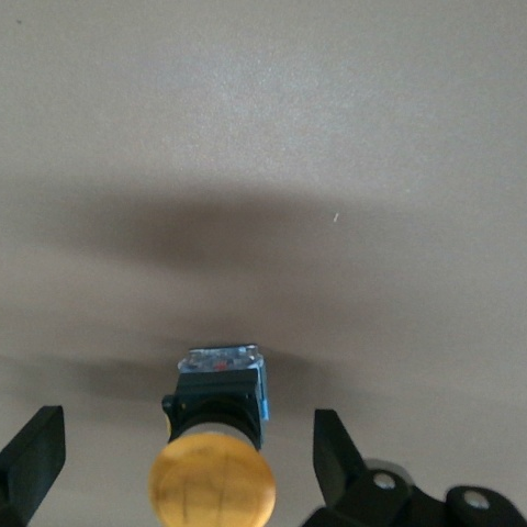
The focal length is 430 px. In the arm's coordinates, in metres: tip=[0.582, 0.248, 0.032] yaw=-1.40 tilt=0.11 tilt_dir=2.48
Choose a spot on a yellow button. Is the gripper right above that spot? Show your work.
Yellow button: pixel (211, 480)
Spot straight below the gripper: (193, 419)
Gap right in the image ≈ 0.011 m
Gap up in the image ≈ 0.006 m, after correcting for the viewing angle (in raw pixels, the point is below the landing spot)
Image right, in the arm's axes = (cos(yaw), sin(yaw)) = (cos(-1.40), sin(-1.40)) = (0.170, -0.985)
Image up, in the arm's axes = (-sin(yaw), cos(yaw)) = (0.985, 0.170)
Move = gap right * image right + gap up * image up = 0.011 * (0.170, -0.985) + 0.006 * (0.985, 0.170) = (0.008, -0.010) m
Goal = tip + move = (0.582, 0.248) + (0.008, -0.010) = (0.590, 0.238) m
Distance to move = sqrt(0.008^2 + (-0.010)^2) = 0.013 m
Lined up (within 0.02 m)? 0.013 < 0.02, so yes
